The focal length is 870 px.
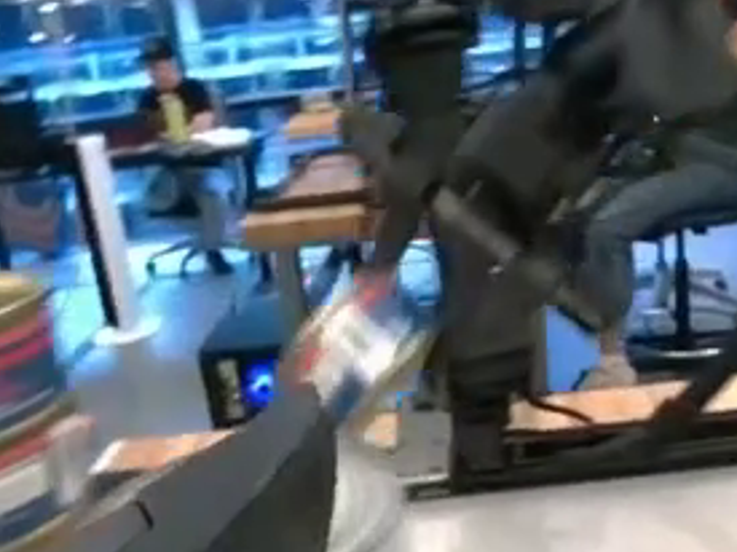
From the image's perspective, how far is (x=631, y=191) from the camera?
2.29m

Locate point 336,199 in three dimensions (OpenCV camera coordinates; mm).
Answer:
(-71, -182, 2105)

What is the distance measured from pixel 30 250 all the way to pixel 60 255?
0.13m

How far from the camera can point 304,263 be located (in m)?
2.09

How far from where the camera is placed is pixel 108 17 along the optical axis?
13.407ft

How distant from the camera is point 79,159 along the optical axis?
140.30 inches

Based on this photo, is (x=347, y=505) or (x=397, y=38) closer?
(x=347, y=505)

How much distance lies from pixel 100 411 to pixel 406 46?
2.61m

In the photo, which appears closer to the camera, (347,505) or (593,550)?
(347,505)

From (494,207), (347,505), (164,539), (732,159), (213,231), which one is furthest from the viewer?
(213,231)

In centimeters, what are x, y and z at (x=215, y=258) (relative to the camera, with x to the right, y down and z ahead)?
(-73.4, -8.4, 437.6)

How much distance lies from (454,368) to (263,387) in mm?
1606

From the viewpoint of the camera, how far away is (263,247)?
6.482ft

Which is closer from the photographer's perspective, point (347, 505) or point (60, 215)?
point (347, 505)

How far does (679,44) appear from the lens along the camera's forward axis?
395 millimetres

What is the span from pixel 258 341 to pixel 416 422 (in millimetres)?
1467

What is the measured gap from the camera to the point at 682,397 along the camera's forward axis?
0.72 meters

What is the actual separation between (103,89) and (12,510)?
404.1cm

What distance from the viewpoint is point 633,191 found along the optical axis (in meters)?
2.28

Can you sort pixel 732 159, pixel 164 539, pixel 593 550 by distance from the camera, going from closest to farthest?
pixel 164 539 → pixel 593 550 → pixel 732 159

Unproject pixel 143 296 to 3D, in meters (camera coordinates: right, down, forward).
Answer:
(-1.075, 0.099, 4.360)

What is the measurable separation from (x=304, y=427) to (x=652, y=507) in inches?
25.83

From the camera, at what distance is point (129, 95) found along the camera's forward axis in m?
4.05
